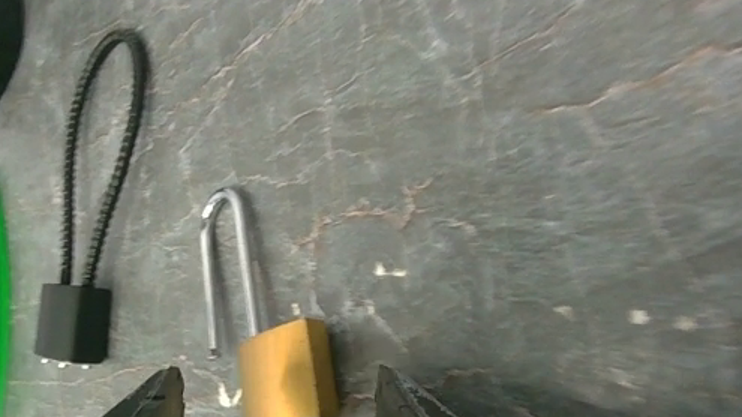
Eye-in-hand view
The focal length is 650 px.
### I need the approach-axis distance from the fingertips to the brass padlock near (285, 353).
Estimated 14 mm.

